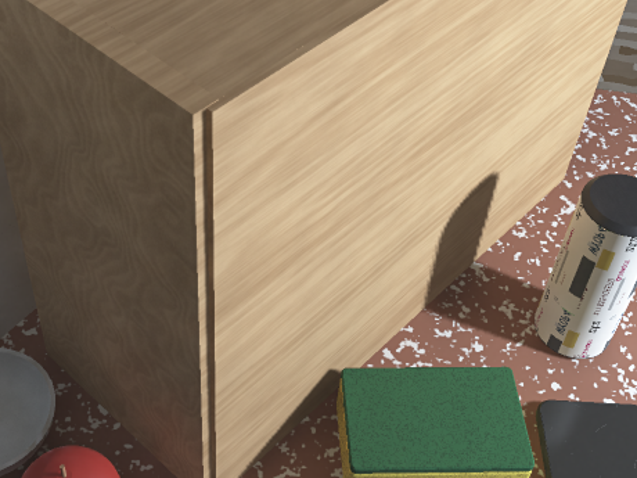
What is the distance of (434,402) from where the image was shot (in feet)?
1.989

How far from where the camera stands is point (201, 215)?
0.407 metres

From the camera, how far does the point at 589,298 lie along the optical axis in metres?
0.635

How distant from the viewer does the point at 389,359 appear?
0.674 meters

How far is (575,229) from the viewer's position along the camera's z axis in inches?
24.25

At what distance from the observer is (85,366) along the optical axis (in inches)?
24.11

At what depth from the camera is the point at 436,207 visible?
2.005 ft

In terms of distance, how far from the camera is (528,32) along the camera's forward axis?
0.568 m
